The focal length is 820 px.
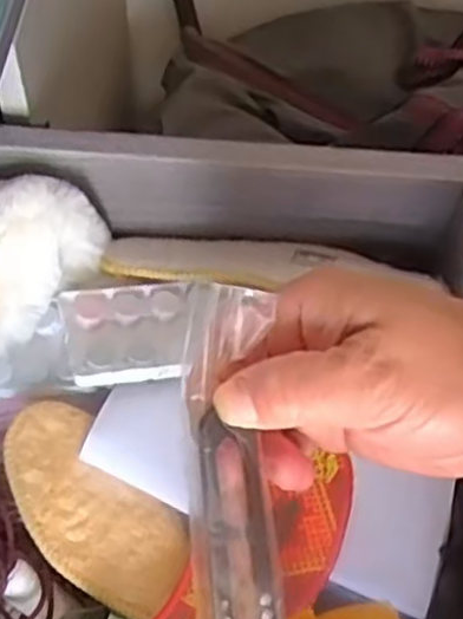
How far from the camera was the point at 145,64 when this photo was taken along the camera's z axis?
969 mm

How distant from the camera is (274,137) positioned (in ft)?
2.60

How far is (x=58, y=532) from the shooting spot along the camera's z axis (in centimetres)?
44.5

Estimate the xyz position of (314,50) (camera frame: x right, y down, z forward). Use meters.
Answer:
(0.077, -0.243, 0.812)

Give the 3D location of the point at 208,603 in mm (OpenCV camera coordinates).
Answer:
(-7, 91, 248)

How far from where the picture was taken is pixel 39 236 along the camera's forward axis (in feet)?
1.65

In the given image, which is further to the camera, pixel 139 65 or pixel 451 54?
pixel 139 65

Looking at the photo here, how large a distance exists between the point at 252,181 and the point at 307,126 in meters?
0.27

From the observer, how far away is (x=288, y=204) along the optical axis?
54.6 centimetres

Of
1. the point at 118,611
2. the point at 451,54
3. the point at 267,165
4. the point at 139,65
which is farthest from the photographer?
the point at 139,65

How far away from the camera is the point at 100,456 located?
0.47m

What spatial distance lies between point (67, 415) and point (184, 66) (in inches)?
17.78

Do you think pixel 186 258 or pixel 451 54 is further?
pixel 451 54

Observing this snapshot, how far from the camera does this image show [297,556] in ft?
1.48

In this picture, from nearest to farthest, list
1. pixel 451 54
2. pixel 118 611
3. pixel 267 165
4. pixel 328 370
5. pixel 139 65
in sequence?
pixel 328 370
pixel 118 611
pixel 267 165
pixel 451 54
pixel 139 65

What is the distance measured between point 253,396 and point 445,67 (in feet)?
1.93

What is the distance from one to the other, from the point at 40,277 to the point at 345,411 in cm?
30.7

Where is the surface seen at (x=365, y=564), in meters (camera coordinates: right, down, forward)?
(0.073, 0.139, 0.447)

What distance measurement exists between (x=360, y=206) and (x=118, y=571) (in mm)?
274

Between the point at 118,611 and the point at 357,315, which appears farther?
the point at 118,611

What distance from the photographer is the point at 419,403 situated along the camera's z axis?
9.53 inches

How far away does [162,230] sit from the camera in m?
0.58

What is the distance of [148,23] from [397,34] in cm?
28.1
